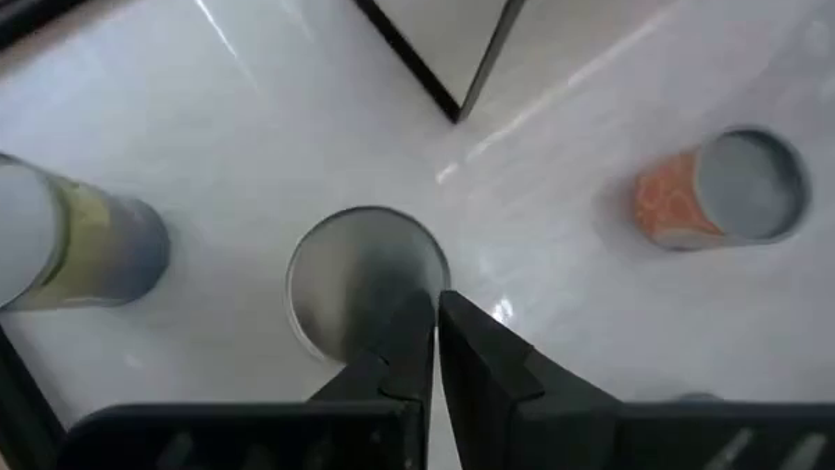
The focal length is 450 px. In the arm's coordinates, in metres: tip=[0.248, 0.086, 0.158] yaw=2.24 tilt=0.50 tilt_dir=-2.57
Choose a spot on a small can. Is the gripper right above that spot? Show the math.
Small can: pixel (721, 196)
Going straight down, the gripper lands at: (398, 304)
Error right in the picture ≈ 0.161 m
Error up in the picture ≈ 0.054 m
Picture right, in the arm's axes = (cos(yaw), sin(yaw)) = (cos(2.24), sin(2.24)) = (-0.620, 0.784)
Picture up, in the arm's axes = (-sin(yaw), cos(yaw)) = (-0.784, -0.620)
Move = error right * picture right + error up * picture up = 0.161 * (-0.620, 0.784) + 0.054 * (-0.784, -0.620) = (-0.142, 0.093) m
New position = tip + move = (0.248, 0.086) + (-0.142, 0.093) = (0.106, 0.179) m
Length of the move = sqrt((-0.142)^2 + 0.093^2) = 0.170 m
Lined up (within 0.02 m)? 0.170 >= 0.02, so no
